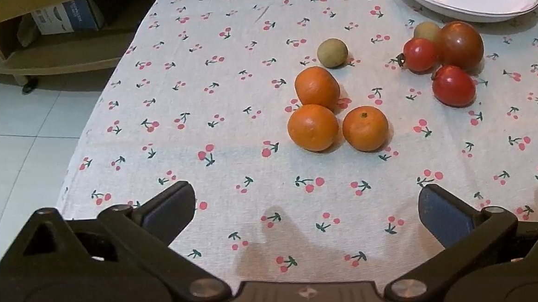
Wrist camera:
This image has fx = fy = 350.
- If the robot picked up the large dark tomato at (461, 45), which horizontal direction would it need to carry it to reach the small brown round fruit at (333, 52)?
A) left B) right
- A
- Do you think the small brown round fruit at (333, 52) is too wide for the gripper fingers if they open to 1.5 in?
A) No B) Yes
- A
